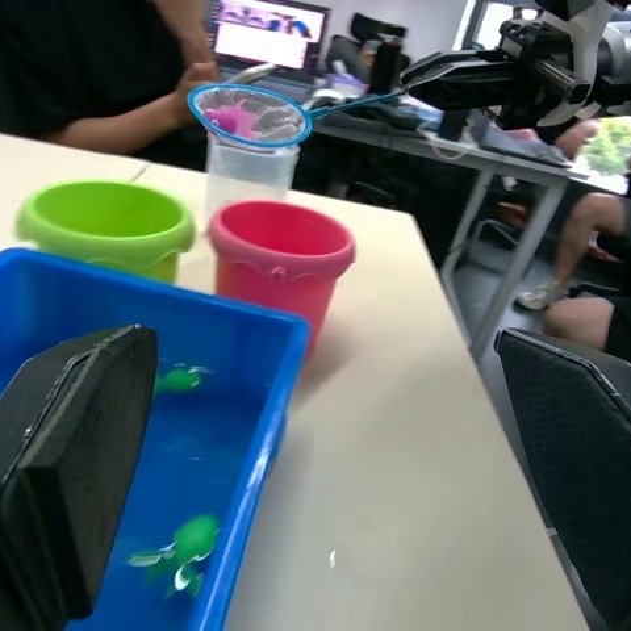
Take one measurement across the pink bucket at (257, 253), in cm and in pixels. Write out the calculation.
Actual size ≈ 10.1 cm
Endpoints: (207, 230), (332, 288)
Size in pixels = √((332 − 207)² + (288 − 230)²) = 138 px
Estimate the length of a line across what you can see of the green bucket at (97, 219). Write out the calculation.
Actual size ≈ 11.4 cm
Endpoints: (25, 201), (192, 243)
Size in pixels = √((192 − 25)² + (243 − 201)²) = 172 px
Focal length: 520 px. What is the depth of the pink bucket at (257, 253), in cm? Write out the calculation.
Depth = focal length × actual size ÷ size in pixels = 520 × 10.1 ÷ 138 = 38.1 cm
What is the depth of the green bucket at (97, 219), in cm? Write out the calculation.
Depth = focal length × actual size ÷ size in pixels = 520 × 11.4 ÷ 172 = 34.5 cm
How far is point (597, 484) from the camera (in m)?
0.07
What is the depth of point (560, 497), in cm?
7.9
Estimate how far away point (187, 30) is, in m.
1.01
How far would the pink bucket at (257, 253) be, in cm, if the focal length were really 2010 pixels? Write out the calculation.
Depth = focal length × actual size ÷ size in pixels = 2010 × 10.1 ÷ 138 = 147.1 cm
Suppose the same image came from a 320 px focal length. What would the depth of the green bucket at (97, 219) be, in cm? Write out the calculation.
Depth = focal length × actual size ÷ size in pixels = 320 × 11.4 ÷ 172 = 21.2 cm
